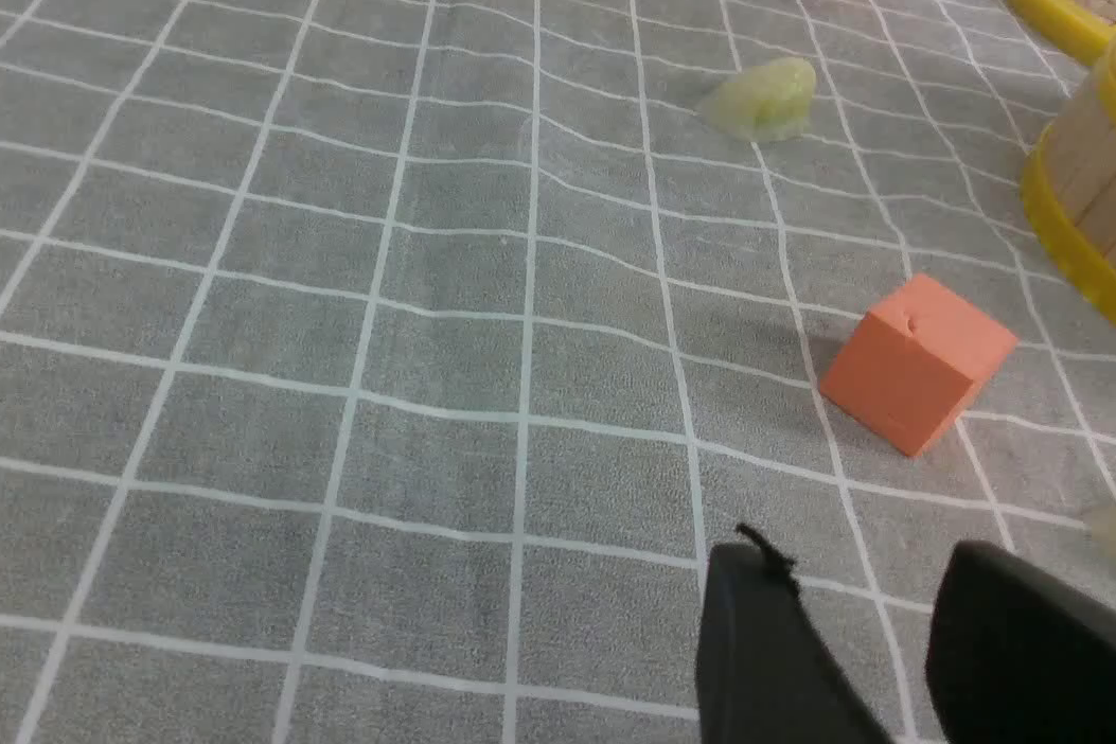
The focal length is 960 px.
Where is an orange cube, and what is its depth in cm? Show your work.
Pixel: (915, 362)
Endpoints: (869, 430), (962, 299)
Span in pixels = √((962 − 869)² + (430 − 299)²) = 161 px
Actual span ≈ 4.7 cm
Depth = focal length × actual span ÷ span in pixels = 960 × 4.7 ÷ 161 = 28.0 cm
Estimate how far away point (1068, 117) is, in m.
0.405
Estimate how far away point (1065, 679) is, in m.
0.090
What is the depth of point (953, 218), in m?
0.389
